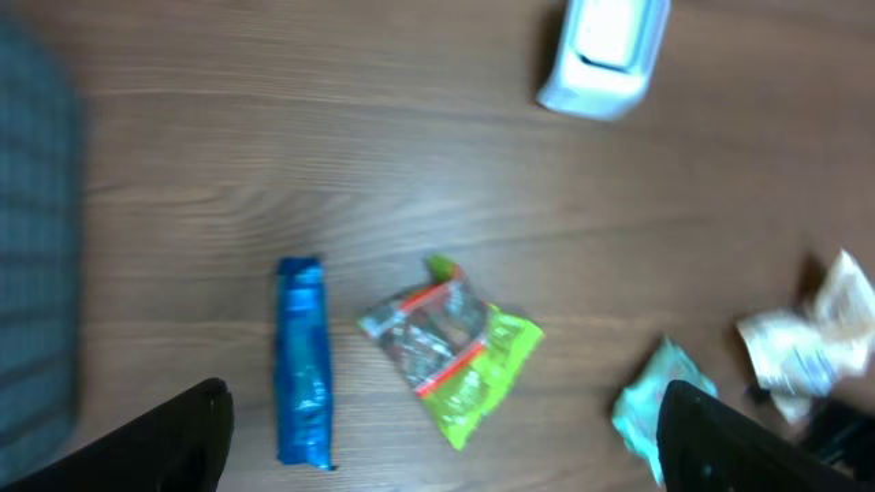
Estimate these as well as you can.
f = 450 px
**How wide does the blue packet at 302,377 measure?**
I'd estimate 46 millimetres.

**I need the length of the blue packet at 302,377.**
It's 176 millimetres long.

